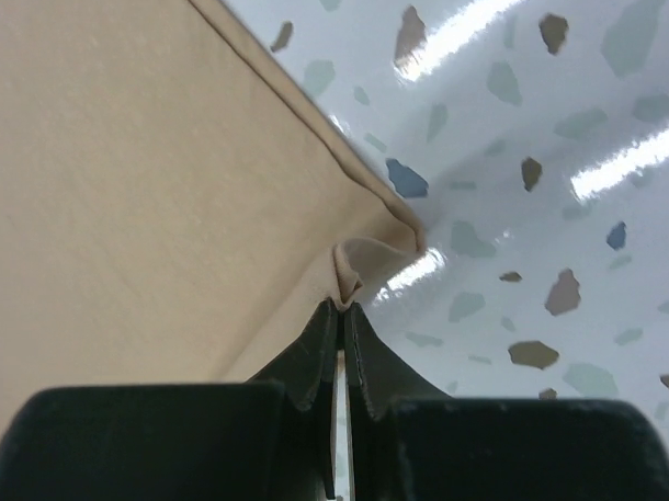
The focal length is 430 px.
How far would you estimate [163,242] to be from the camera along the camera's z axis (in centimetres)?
25.1

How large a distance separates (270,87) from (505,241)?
12.0 cm

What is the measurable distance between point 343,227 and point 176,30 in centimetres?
11.5

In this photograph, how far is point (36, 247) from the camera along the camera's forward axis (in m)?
0.296

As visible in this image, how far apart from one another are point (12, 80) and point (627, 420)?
0.309m

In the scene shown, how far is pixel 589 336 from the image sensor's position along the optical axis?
0.181 metres

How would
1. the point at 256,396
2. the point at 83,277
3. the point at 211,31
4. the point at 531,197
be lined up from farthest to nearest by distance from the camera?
the point at 83,277
the point at 211,31
the point at 531,197
the point at 256,396

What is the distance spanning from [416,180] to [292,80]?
6.7cm

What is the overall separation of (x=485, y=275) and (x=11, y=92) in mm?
273

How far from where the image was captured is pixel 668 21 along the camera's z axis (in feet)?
0.432

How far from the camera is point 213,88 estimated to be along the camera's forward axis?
7.83 inches

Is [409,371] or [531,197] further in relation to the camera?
[531,197]

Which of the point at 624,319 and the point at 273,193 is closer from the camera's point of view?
the point at 624,319

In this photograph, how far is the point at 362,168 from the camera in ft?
0.618

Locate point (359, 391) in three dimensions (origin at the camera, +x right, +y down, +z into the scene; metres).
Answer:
(0.004, 0.024, 0.073)

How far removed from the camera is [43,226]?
28.5 cm

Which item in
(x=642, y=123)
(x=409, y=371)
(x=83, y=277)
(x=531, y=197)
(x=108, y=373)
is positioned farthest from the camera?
(x=108, y=373)

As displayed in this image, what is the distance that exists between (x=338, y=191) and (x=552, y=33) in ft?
0.330

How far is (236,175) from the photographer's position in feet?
0.701

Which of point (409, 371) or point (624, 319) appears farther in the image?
point (624, 319)

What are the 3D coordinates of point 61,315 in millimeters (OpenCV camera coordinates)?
(-201, 48, 319)

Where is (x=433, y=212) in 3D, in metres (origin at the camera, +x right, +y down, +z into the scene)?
(0.043, -0.016, 0.184)

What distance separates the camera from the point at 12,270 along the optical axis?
31.8 cm
